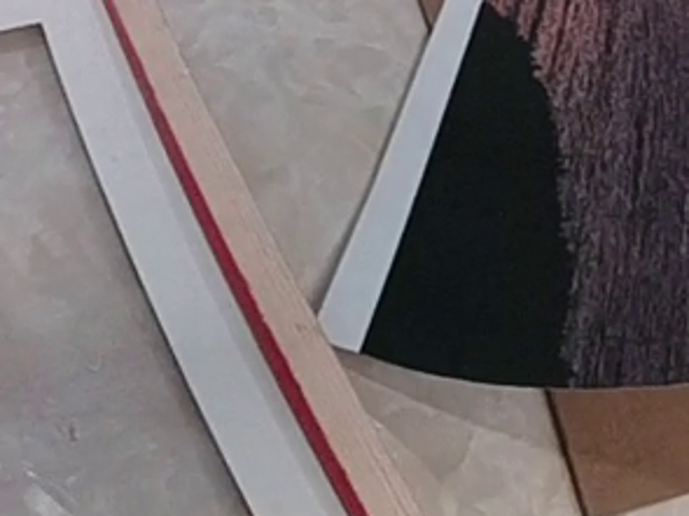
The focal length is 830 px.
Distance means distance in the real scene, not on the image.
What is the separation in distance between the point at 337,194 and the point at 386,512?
0.118 m

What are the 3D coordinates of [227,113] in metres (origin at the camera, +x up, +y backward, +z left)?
(0.052, -0.295, 0.043)

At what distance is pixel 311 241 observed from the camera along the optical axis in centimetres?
28.1

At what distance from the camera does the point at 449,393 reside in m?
0.271

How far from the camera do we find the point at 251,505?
22.6cm

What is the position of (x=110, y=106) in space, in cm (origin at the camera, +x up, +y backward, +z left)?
(5.1, -27.0, 8.0)

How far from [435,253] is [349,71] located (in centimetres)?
8.6

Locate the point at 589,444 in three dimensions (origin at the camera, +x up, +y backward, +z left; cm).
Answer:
(-6.6, -27.6, -8.5)

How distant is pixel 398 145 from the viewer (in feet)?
1.028

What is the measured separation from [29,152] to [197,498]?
124mm

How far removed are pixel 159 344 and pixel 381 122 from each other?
0.129 meters

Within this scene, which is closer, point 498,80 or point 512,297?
point 512,297

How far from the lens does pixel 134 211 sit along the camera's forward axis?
257 millimetres

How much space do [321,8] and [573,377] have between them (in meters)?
0.183

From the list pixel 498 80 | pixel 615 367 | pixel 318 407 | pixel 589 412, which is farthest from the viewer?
pixel 498 80

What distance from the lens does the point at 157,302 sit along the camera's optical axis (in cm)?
24.6

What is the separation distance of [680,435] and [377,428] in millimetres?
124

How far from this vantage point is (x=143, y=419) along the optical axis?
0.232m

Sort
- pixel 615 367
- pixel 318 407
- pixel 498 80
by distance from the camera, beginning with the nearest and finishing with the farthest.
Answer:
pixel 318 407 < pixel 615 367 < pixel 498 80

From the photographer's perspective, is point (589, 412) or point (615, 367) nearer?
point (615, 367)

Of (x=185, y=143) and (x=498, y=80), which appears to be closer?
(x=185, y=143)

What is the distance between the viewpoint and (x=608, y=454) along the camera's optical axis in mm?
277

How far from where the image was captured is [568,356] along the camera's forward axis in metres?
0.268
